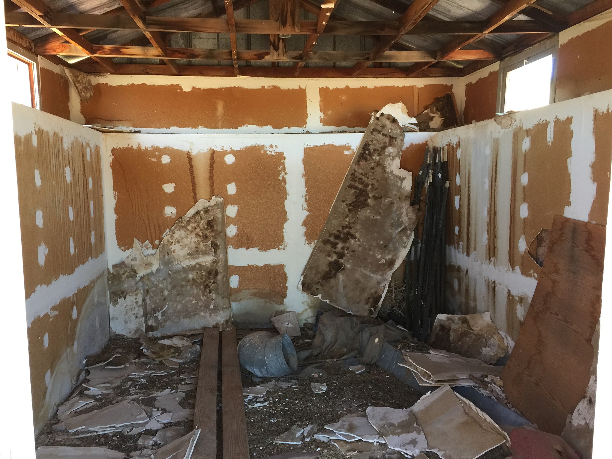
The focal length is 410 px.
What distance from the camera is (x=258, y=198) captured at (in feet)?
14.8

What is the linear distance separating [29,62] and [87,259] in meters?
1.91

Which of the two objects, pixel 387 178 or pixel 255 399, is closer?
pixel 255 399

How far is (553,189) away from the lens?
275 cm

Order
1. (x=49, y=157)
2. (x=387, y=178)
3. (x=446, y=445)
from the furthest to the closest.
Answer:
(x=387, y=178) → (x=49, y=157) → (x=446, y=445)

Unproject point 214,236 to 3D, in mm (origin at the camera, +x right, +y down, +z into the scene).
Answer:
(-979, 74, 4441)

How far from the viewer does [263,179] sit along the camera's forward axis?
4.50 meters

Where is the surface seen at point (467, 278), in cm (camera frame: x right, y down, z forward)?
(155, 47, 397)

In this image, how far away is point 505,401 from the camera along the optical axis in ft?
9.11

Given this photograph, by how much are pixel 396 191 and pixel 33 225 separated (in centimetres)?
329

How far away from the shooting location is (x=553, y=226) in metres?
2.73

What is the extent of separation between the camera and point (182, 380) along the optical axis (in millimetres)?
3467

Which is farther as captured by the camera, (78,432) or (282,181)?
(282,181)

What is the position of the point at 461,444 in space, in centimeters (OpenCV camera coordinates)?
(89, 123, 238)

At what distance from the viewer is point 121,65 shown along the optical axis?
15.1ft

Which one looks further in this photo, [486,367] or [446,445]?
[486,367]

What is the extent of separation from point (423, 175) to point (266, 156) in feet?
5.60

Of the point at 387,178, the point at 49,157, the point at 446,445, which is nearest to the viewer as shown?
the point at 446,445

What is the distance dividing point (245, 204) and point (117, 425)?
7.92 ft

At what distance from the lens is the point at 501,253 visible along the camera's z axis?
337 cm

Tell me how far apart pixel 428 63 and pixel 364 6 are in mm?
907

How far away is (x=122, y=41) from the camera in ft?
14.8

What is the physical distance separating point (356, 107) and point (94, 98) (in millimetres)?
3047
